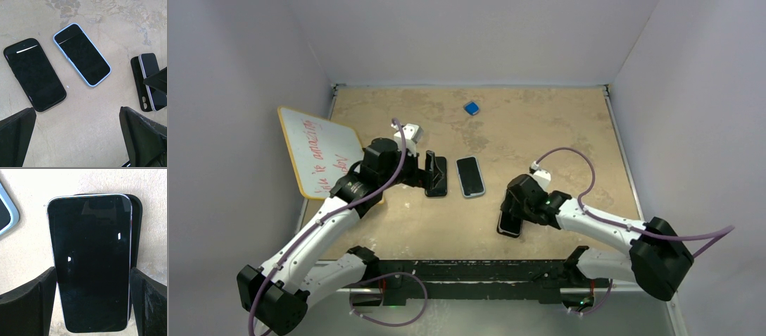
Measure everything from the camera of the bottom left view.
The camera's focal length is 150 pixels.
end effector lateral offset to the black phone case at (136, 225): right: 4.1 centimeters
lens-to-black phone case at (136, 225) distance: 14.2 centimeters
